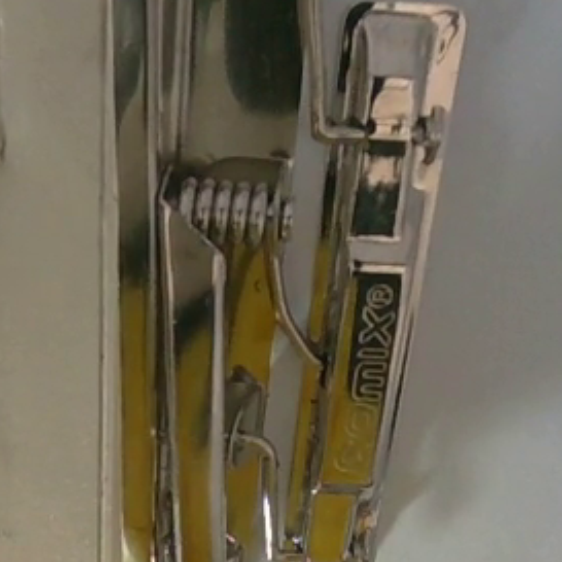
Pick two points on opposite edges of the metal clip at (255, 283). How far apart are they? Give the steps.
Physical size ≈ 2.9 cm
Edges: (120, 283), (418, 283)
Size in pixels = 418 - 120 = 298 px
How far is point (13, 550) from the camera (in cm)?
9.7
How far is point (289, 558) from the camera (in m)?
0.094
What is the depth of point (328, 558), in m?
0.094
